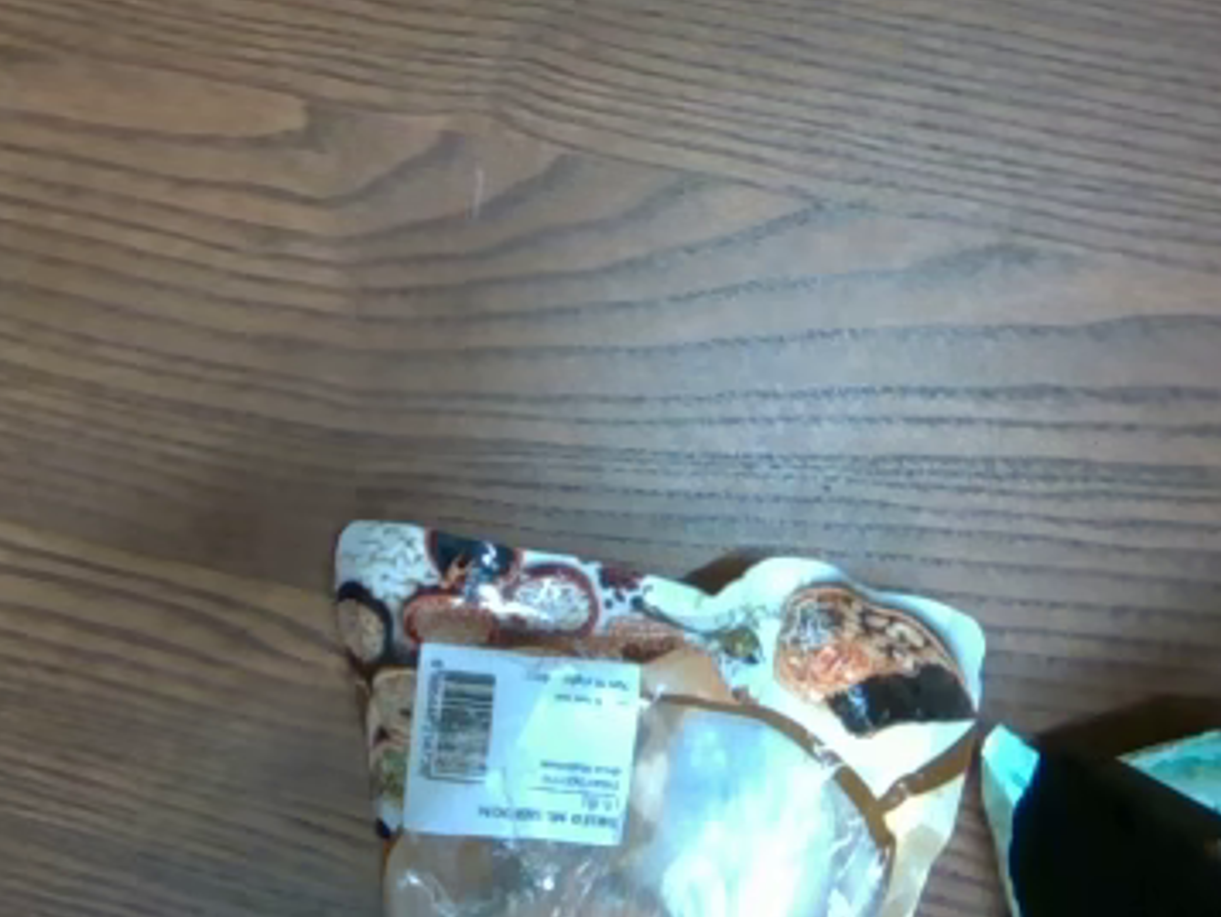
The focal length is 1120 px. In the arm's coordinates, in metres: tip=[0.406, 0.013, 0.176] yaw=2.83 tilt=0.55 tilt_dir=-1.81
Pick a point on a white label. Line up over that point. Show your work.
White label: at (521, 720)
Spot straight below the gripper: (493, 613)
Offset right in the picture: about 0.006 m
Offset up in the picture: about -0.022 m
Picture right, in the arm's axes = (cos(yaw), sin(yaw)) = (cos(2.83), sin(2.83)) = (-0.952, 0.307)
Picture up, in the arm's axes = (-sin(yaw), cos(yaw)) = (-0.307, -0.952)
Move = offset right * picture right + offset up * picture up = 0.006 * (-0.952, 0.307) + (-0.022) * (-0.307, -0.952) = (0.001, 0.023) m
Goal = tip + move = (0.406, 0.013) + (0.001, 0.023) = (0.407, 0.036) m
Distance to move = sqrt(0.001^2 + 0.023^2) = 0.023 m
Lined up before the move (within 0.02 m)? 0.023 >= 0.02, so no
